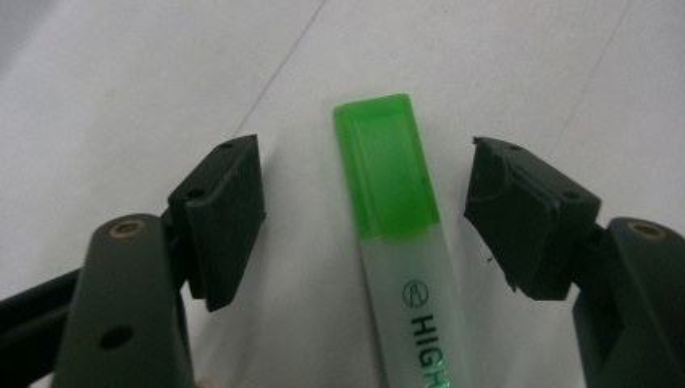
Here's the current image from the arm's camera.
Give me the depth of the highlighter near (404, 243). Roughly is fine. Write numbers in words.
Answer:
ninety-six millimetres
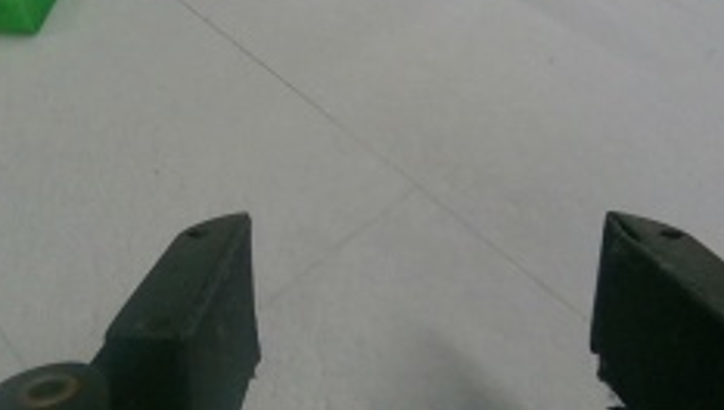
Give me the depth of the spot at pixel (697, 408). Roughly is fine. Write numbers in words.
Answer:
seventy-four millimetres
